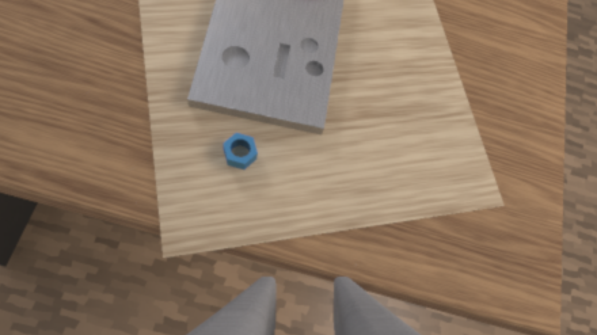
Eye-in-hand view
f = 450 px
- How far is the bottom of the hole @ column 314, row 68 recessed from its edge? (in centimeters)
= 0.7
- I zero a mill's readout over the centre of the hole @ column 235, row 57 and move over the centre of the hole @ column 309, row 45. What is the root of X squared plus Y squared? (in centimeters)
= 7.1
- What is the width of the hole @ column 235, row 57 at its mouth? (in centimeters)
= 2.5
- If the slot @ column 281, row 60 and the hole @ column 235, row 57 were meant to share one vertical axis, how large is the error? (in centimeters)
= 4.2
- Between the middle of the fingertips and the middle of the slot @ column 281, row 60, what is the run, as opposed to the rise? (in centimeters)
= 23.7
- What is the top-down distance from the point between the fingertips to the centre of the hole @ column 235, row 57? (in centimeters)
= 23.8
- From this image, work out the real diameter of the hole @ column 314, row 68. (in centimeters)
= 1.7
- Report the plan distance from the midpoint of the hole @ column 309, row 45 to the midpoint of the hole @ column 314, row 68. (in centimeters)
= 2.6
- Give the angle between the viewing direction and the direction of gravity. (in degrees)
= 25
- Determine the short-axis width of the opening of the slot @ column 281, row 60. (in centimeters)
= 1.0
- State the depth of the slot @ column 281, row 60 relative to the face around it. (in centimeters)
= 0.5
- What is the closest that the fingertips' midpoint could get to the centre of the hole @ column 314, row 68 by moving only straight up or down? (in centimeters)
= 23.5
